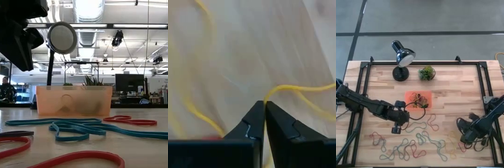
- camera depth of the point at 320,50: 11.2 centimeters
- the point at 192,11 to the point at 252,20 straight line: 4.2 centimeters
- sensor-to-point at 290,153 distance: 6.2 centimeters
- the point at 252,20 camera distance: 10.7 centimeters
